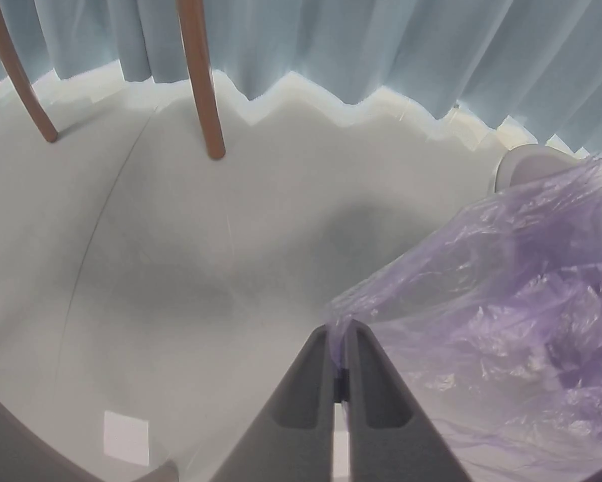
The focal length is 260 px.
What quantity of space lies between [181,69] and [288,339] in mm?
485

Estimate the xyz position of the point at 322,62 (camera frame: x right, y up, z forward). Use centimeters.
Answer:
(3.3, 33.6, 42.0)

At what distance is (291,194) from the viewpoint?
0.38 m

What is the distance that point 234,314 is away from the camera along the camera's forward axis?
304 mm

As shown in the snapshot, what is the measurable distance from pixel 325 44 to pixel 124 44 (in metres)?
0.36

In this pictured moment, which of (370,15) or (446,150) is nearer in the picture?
(370,15)

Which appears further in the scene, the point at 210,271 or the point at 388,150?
the point at 388,150

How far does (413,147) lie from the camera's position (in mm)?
460

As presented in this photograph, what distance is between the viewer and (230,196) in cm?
36.7

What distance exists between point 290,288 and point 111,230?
25.2 centimetres

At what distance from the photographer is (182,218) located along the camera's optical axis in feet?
1.13

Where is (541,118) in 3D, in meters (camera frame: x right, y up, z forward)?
(0.623, 0.293, 0.455)

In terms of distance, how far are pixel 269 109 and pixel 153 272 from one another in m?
0.34

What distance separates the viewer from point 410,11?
1.097 ft

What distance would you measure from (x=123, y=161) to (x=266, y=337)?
34.0 centimetres

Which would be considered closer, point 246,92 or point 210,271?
point 210,271

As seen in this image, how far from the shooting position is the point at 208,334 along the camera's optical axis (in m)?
0.29

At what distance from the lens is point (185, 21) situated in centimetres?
19.4

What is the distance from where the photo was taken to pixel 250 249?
13.33 inches

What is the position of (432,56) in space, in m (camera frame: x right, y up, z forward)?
(0.250, 0.349, 0.381)

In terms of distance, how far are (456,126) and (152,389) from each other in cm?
73.7
